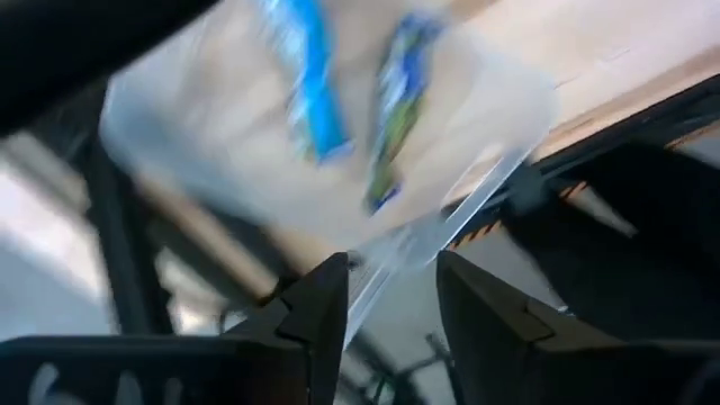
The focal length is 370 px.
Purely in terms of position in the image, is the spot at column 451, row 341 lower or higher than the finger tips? lower
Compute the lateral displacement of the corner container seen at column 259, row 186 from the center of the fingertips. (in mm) 94 mm to the left
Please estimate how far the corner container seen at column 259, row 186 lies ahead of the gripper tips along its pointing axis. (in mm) 186 mm
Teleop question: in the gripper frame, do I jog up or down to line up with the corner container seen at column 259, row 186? down
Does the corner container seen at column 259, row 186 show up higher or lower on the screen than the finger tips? higher
